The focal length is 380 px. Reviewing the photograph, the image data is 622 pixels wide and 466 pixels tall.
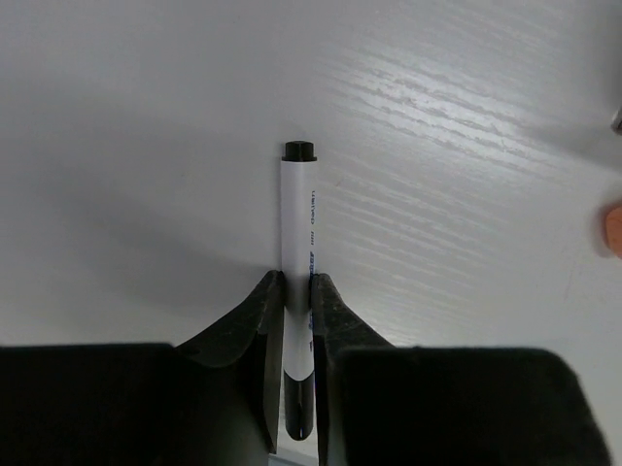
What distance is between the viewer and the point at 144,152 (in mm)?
133

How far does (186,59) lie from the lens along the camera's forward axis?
127mm

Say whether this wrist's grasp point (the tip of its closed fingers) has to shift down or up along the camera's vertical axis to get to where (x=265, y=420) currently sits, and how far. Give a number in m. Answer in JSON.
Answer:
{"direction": "down", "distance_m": 0.026}

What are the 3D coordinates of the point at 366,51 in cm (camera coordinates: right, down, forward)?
(1.8, -6.5, 13.1)

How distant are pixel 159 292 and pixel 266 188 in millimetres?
58

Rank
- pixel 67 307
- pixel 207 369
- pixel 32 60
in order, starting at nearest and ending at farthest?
pixel 207 369, pixel 32 60, pixel 67 307

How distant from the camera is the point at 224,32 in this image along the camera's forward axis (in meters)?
0.13

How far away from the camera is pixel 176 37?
12.5cm

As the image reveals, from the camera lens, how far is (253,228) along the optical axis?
0.14 metres

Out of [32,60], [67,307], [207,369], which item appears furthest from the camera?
[67,307]

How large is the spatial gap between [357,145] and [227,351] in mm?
92

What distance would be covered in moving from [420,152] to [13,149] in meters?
0.14

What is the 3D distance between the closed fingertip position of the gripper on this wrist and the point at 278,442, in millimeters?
76

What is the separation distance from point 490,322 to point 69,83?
0.18m

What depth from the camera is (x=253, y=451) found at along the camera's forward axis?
0.258ft

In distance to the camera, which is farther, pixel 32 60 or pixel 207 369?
pixel 32 60

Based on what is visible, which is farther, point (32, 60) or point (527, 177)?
point (527, 177)

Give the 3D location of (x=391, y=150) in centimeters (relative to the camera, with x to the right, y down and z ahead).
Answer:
(2.8, -3.2, 14.0)

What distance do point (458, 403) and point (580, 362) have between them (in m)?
0.18

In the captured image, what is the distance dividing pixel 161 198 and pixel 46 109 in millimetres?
47

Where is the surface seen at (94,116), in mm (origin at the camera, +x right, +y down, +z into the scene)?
(-75, -42, 129)

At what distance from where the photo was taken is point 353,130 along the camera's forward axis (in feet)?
0.45

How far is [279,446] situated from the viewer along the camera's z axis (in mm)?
167

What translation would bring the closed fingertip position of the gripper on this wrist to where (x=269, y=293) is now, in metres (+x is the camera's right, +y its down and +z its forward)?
(-0.008, 0.001, -0.034)

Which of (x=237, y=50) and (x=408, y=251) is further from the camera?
(x=408, y=251)

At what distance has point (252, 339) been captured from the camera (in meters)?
0.08

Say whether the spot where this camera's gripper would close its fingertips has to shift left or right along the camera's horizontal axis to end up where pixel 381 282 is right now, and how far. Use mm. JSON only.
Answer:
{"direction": "right", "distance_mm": 33}
